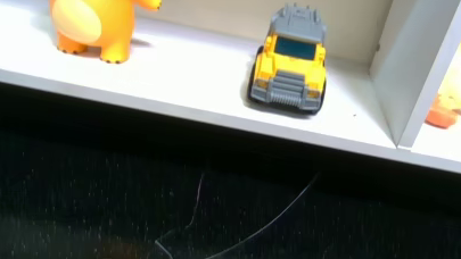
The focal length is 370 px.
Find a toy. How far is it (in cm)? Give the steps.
Pixel: (288, 83)
Edges: (283, 105), (304, 8)
Size in pixels = sqrt((304 - 283)^2 + (105 - 8)^2) = 99 px
Actual size: about 7.9 cm
Depth = focal length * actual size / size in pixels = 370 * 7.9 / 99 = 29.5 cm
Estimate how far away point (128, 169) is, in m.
0.36
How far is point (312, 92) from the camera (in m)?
0.28
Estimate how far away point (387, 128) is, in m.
0.33
